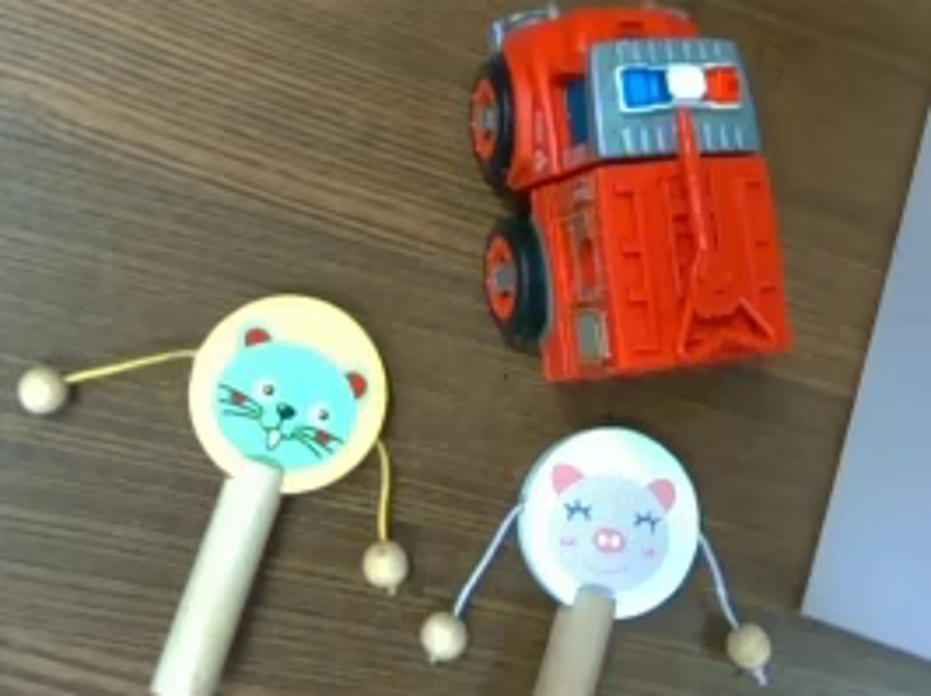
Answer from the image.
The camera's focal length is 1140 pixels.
**To move the handle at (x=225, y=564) away from the middle of the image, do I slide it right or left?**
left

**Copying the photo's arrangement of the red toy car and the handle onto a shelf, which side would the red toy car occupy, right or left?**
right

**Suppose the rattle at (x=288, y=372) stays put and the pink pig disc is blown away from it. Would the pink pig disc drift to the right in the photo?**
yes

**Which direction, as seen by the camera, would carry the rattle away from the pink pig disc rather than toward it: right or left?**
left

**Looking from the bottom of the picture upward, is the red toy car seen later than the handle?**
yes

